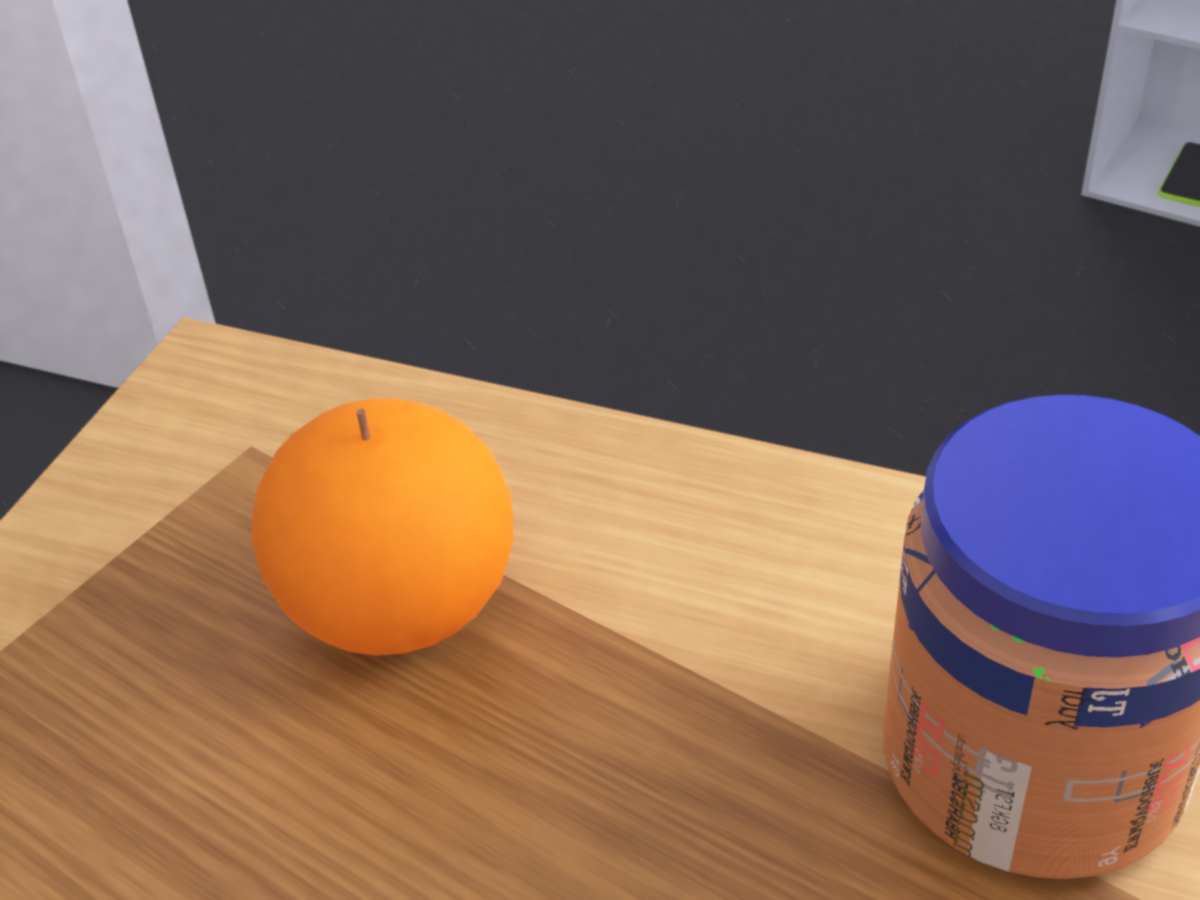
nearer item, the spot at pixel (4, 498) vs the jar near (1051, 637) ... The jar near (1051, 637).
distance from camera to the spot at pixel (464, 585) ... 466 millimetres.
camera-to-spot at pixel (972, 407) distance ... 1892 millimetres.
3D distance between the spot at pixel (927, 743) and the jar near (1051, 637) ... 63 millimetres.
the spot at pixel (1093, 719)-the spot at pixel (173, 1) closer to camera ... The spot at pixel (1093, 719).
